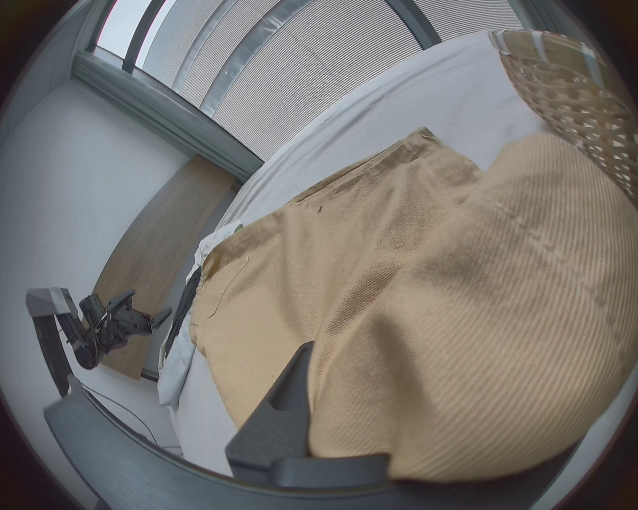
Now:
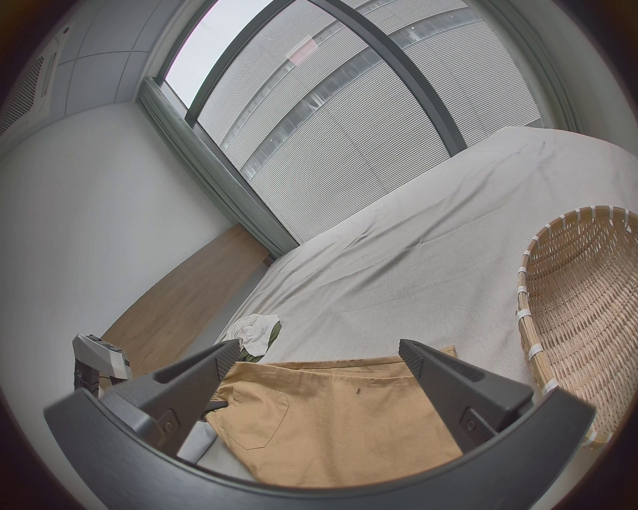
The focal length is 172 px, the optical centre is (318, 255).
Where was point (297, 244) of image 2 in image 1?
[263, 162]
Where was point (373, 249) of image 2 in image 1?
[334, 123]
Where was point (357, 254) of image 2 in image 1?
[317, 135]
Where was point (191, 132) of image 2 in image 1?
[130, 78]
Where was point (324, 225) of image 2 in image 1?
[290, 136]
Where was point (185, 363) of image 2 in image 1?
on the gripper
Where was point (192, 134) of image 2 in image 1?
[132, 79]
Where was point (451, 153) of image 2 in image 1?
[424, 48]
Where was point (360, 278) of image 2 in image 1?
[319, 147]
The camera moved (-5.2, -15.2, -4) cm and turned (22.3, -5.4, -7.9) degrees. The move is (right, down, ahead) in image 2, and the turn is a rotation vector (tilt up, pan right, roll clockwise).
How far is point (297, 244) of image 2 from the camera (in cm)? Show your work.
Same point in image 1: (263, 162)
Lens distortion: too large to triangulate
Depth ≈ 145.6 cm
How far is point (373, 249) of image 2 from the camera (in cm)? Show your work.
Same point in image 1: (334, 123)
Lens distortion: too large to triangulate
Depth ≈ 53.7 cm
